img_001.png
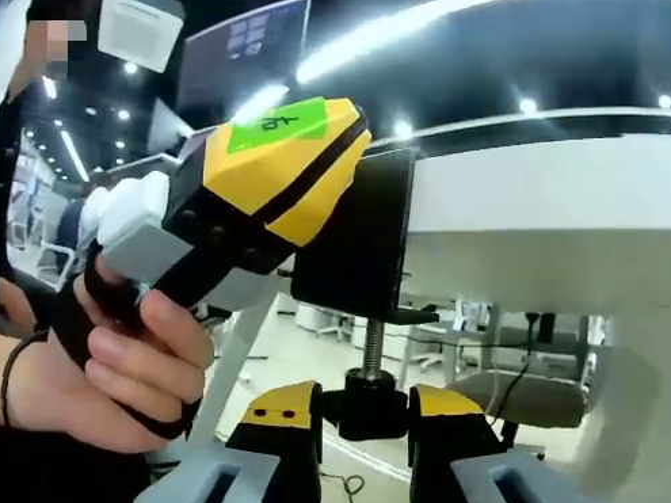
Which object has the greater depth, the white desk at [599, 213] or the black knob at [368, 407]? the black knob
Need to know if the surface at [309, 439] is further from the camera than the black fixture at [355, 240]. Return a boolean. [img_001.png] false
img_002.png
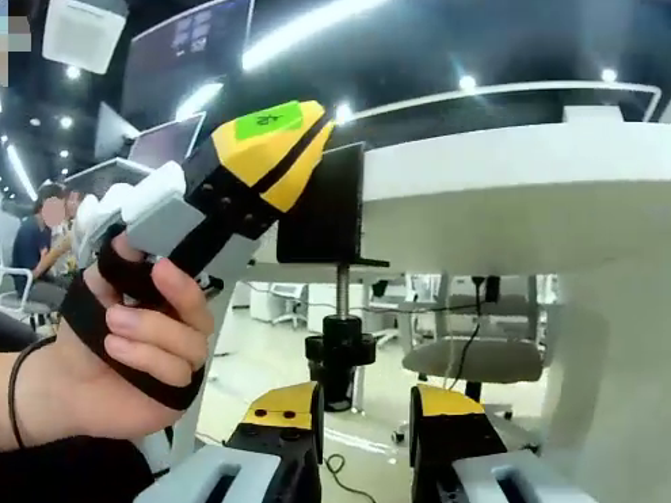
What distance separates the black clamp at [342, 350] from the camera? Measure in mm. 139 millimeters
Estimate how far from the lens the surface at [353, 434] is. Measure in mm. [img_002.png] 1087 millimeters
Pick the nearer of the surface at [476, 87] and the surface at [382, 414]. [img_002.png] the surface at [382, 414]
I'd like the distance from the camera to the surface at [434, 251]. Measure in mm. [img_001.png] 97 millimeters
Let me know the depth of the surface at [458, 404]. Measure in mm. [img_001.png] 79 millimeters
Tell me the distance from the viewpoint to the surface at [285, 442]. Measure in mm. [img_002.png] 67 millimeters
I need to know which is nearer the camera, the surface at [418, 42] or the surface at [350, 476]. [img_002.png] the surface at [350, 476]
